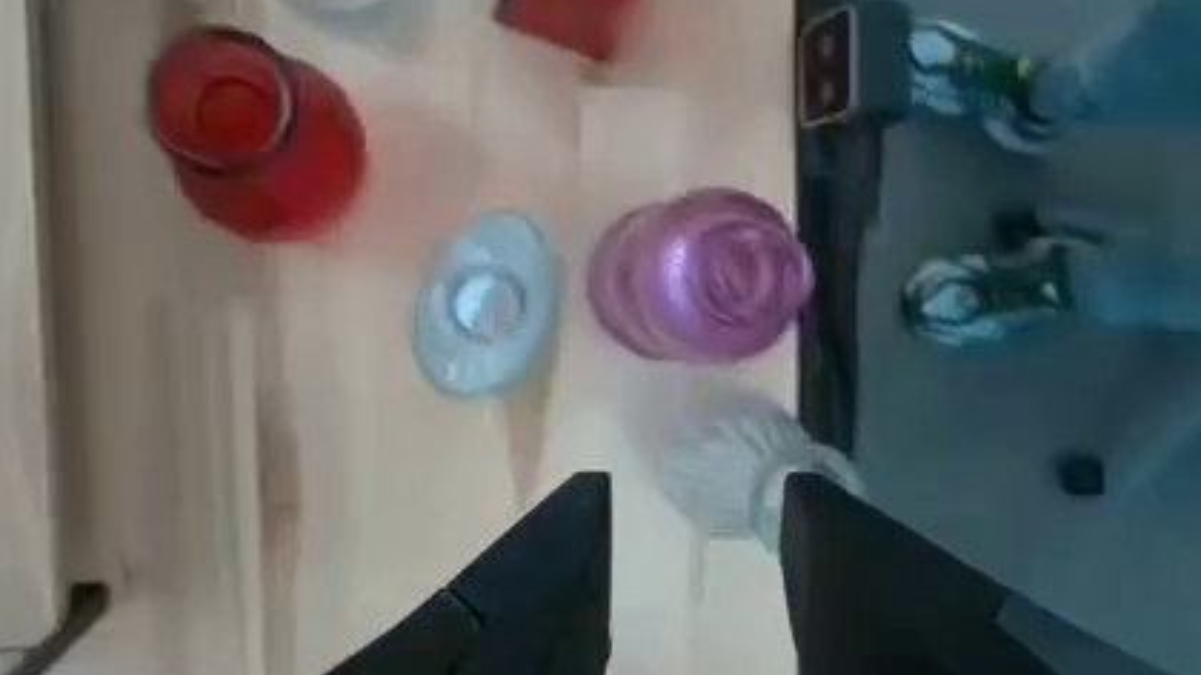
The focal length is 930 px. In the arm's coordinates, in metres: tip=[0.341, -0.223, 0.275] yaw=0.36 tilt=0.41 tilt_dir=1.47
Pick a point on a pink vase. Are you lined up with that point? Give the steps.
Pink vase: pixel (699, 276)
Spot straight below the gripper: (522, 407)
Gap right in the picture ≈ 0.048 m
Gap up in the picture ≈ 0.046 m
Picture right, in the arm's axes = (cos(yaw), sin(yaw)) = (cos(0.36), sin(0.36)) = (0.936, 0.352)
Picture up, in the arm's axes = (-sin(yaw), cos(yaw)) = (-0.352, 0.936)
Move = gap right × picture right + gap up × picture up = 0.048 × (0.936, 0.352) + 0.046 × (-0.352, 0.936) = (0.029, 0.060) m
New position = tip + move = (0.341, -0.223) + (0.029, 0.060) = (0.370, -0.163) m
Length of the move = √(0.029² + 0.060²) = 0.067 m
Lined up (within 0.02 m)? 0.067 ≥ 0.02, so no
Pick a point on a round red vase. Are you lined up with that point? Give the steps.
Round red vase: pixel (247, 127)
Spot straight below the gripper: (522, 407)
Gap right in the picture ≈ -0.090 m
Gap up in the picture ≈ 0.087 m
Picture right, in the arm's axes = (cos(yaw), sin(yaw)) = (cos(0.36), sin(0.36)) = (0.936, 0.352)
Picture up, in the arm's axes = (-sin(yaw), cos(yaw)) = (-0.352, 0.936)
Move = gap right × picture right + gap up × picture up = -0.090 × (0.936, 0.352) + 0.087 × (-0.352, 0.936) = (-0.115, 0.050) m
New position = tip + move = (0.341, -0.223) + (-0.115, 0.050) = (0.226, -0.173) m
Length of the move = √((-0.115)² + 0.050²) = 0.125 m
Lined up (within 0.02 m)? 0.125 ≥ 0.02, so no
